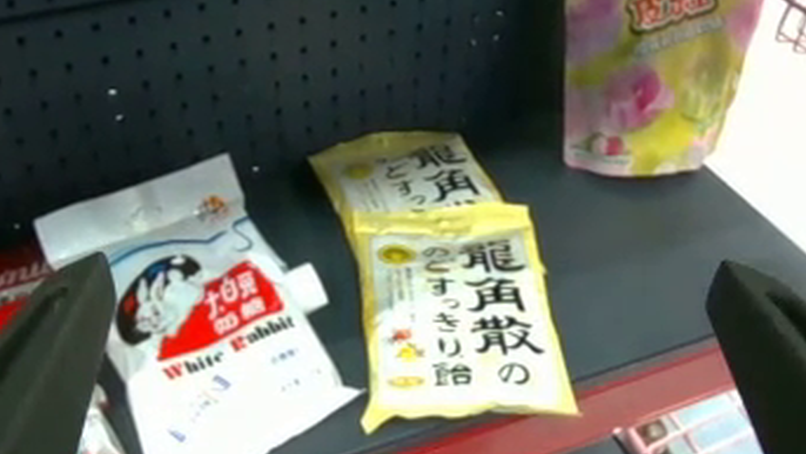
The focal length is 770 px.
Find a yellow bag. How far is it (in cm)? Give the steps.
Position in the image: (461, 337)
Endpoints: (365, 322), (548, 306)
Size in the image = sqrt((548 - 365)**2 + (322 - 306)**2) = 184 px
Actual size ~ 12.2 cm
Depth = focal length * actual size / size in the image = 770 * 12.2 / 184 = 51.1 cm
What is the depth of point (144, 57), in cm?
53.9
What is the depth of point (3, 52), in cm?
50.2
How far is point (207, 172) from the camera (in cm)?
53.9
